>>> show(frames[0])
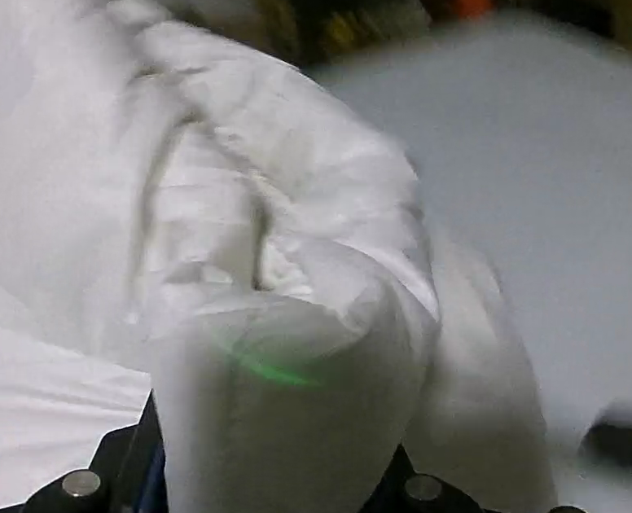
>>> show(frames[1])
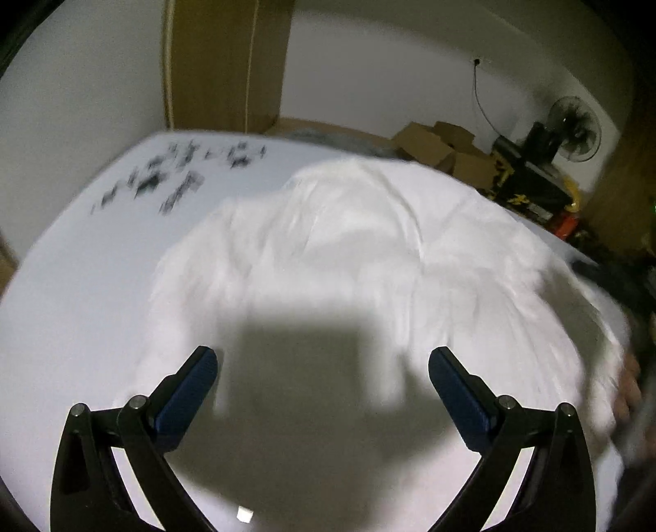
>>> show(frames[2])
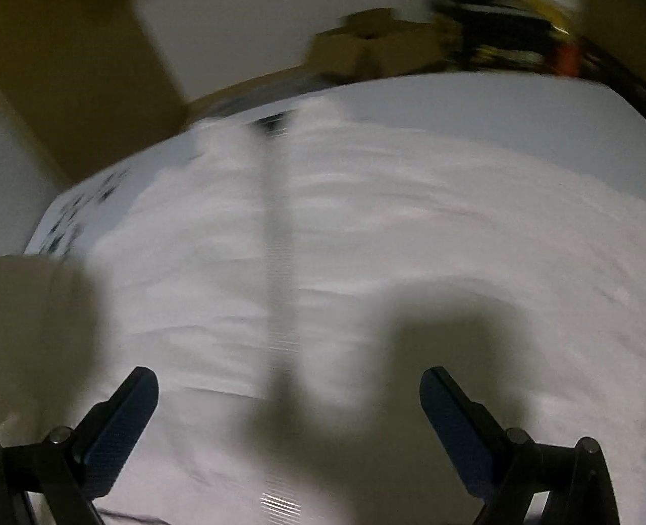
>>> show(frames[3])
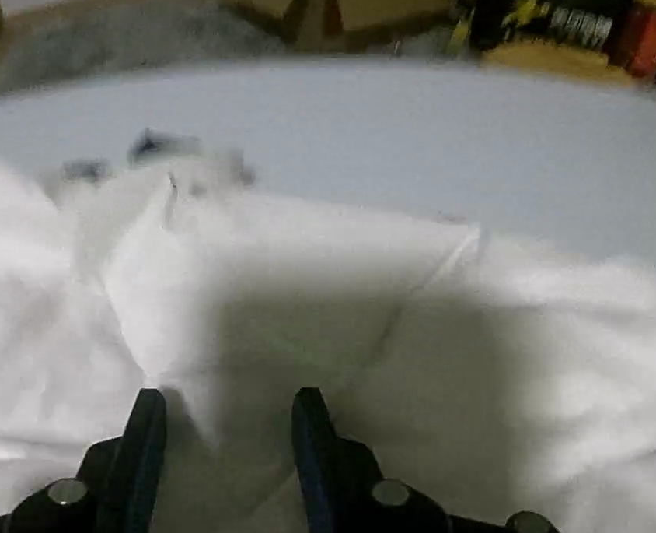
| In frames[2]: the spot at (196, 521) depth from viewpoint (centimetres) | 13.0 |
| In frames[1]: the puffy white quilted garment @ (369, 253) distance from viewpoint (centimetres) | 22.6 |
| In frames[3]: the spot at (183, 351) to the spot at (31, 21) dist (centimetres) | 162.0 |
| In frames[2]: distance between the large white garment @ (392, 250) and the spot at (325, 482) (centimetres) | 16.0 |
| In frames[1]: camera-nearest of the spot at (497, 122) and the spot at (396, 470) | spot at (396, 470) |
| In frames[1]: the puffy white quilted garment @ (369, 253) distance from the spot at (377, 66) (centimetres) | 152.3 |
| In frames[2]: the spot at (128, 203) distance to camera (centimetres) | 39.8 |
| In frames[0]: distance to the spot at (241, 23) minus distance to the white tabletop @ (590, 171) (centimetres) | 105.2 |
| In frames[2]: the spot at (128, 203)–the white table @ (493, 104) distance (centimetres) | 53.8 |
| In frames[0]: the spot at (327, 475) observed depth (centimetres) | 7.8 |
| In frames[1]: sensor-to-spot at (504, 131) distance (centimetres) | 116.3 |
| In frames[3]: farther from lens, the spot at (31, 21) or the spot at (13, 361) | spot at (31, 21) |
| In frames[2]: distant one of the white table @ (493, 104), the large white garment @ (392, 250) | white table |
